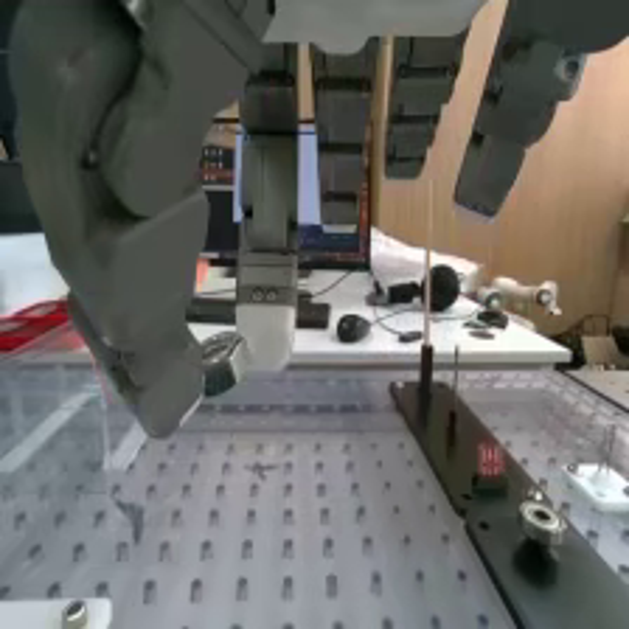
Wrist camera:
From the camera's point of view, is the small red block at <490, 461> more than 20 centimetres away? Return a boolean. Answer: True
If you stretched a string from point <534, 268> straight to point <579, 338>, how long would it be? Write numbers in words. Answer: Fifty-two centimetres
